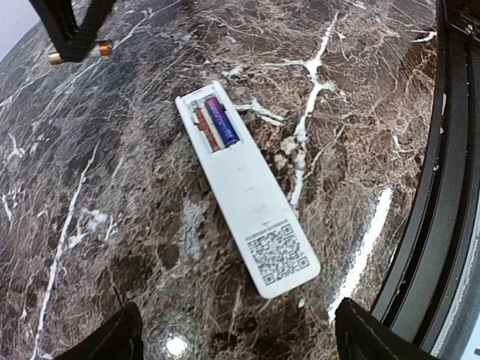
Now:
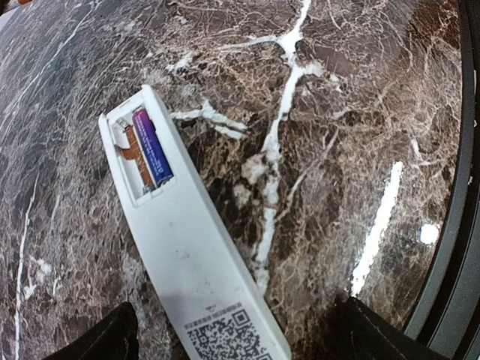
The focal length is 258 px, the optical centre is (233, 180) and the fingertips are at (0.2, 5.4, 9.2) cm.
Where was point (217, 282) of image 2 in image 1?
[271, 205]
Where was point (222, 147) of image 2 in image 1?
[266, 130]
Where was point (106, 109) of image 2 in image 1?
[171, 97]
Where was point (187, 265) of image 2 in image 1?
[250, 194]
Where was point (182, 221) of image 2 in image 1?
[247, 167]
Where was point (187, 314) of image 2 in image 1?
[248, 229]
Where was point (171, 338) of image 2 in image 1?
[221, 266]
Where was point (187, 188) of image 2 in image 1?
[250, 147]
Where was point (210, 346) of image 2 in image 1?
[264, 253]
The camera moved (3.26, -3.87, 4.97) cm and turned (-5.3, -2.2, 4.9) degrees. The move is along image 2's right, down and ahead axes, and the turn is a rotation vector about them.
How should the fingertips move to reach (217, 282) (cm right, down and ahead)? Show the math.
Same point in image 1: (271, 205)
Lens distortion: small
With the camera's turn undone = (271, 205) rotated by (5.3, 2.2, -4.9) degrees = (282, 177)
Disparity in y = 177 - 282 = -105 px
Pixels from centre = 177 - 180 = -3 px
Depth = (focal length * move down - pixels from centre * move ahead) / disparity = (258 * (-3.87) - (-3) * 4.97) / (-105) = (-998.46 - (-14.91)) / (-105) = -983.55 / (-105) = 9.4 cm
Right of the camera ~ -0.6 cm
Down from the camera ~ 3.9 cm
From the fingertips = (right, down, depth) - fingertips = (-0.6, 3.9, 9.4) - (0.2, 5.4, 9.2) = (-0.8, -1.5, 0.2) cm
Between the fingers? maybe
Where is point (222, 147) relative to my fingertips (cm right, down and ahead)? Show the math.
Same point in image 1: (266, 130)
Lens distortion: small
With the camera's turn undone = (266, 130) rotated by (5.3, 2.2, -4.9) degrees = (271, 101)
Disparity in x = 271 - 222 = 49 px
Pixels from centre = 271 - 233 = 38 px
Depth = (focal length * move right - pixels from centre * move ahead) / disparity = (258 * 3.26 - 38 * 4.97) / 49 = (841.08 - 188.86) / 49 = 652.22 / 49 = 13.3 cm
Right of the camera = (x - centre x) * depth / focal length = (222 - 233) * 13.3 / 258 = -0.6 cm
Down from the camera = (y - centre y) * depth / focal length = (147 - 180) * 13.3 / 258 = -1.7 cm
From the fingertips = (right, down, depth) - fingertips = (-0.6, -1.7, 13.3) - (0.2, 5.4, 9.2) = (-0.8, -7.1, 4.1) cm
Between the fingers? no
